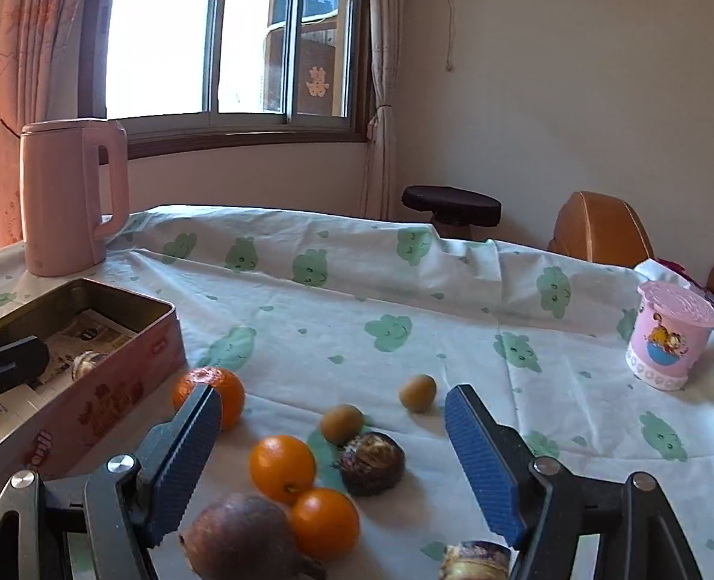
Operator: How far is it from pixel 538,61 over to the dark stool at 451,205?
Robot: I get 121.6 centimetres.
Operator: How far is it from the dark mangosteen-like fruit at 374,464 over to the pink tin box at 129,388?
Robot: I get 17.0 centimetres.
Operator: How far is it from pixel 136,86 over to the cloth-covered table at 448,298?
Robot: I get 137.1 centimetres.
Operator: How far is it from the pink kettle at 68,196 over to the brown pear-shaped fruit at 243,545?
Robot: I get 48.0 centimetres.
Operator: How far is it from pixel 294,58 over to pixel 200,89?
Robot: I get 58.6 centimetres.
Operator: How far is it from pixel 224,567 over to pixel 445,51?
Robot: I get 273.4 centimetres.
